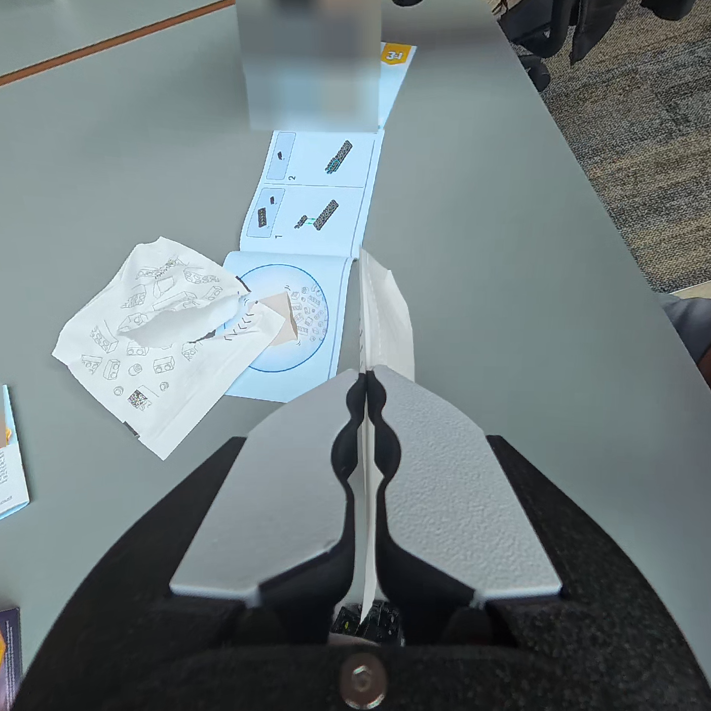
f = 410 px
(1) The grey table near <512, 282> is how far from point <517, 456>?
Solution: 9.9 inches
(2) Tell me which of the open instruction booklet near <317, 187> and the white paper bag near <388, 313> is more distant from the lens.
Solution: The open instruction booklet
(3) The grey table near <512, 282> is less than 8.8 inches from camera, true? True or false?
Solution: False
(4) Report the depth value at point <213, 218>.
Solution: 15.0 inches
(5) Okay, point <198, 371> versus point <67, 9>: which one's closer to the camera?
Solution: Point <198, 371>
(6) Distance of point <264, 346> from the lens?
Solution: 12.5 inches
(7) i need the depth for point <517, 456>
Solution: 3.4 inches
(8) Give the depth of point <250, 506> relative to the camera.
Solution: 2.9 inches
